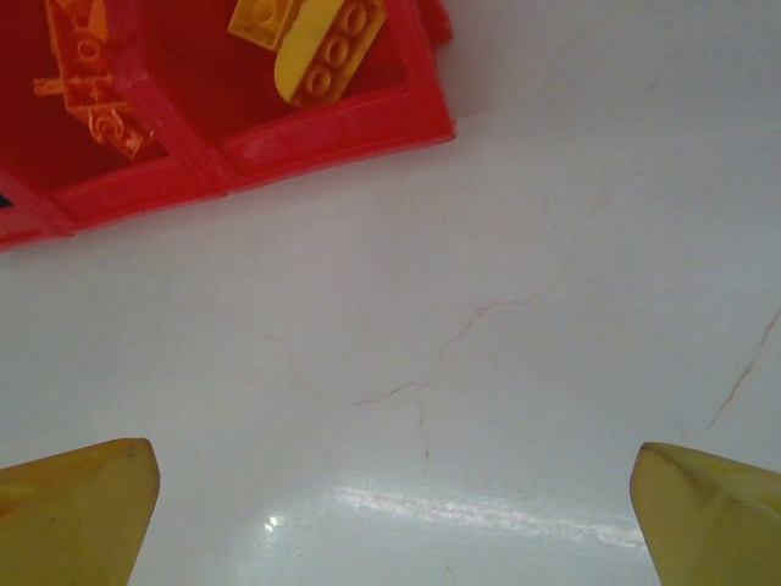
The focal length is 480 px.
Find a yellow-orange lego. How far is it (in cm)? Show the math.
Location: (326, 43)
Opposite edges: (290, 26), (359, 65)
Size in pixels = √((359 - 290)² + (65 - 26)²) = 79 px
Actual size ≈ 3.5 cm
Depth = focal length × actual size / size in pixels = 480 × 3.5 / 79 = 21.3 cm
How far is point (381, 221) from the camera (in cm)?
24.1
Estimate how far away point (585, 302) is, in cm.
20.6
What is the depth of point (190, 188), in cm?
24.3
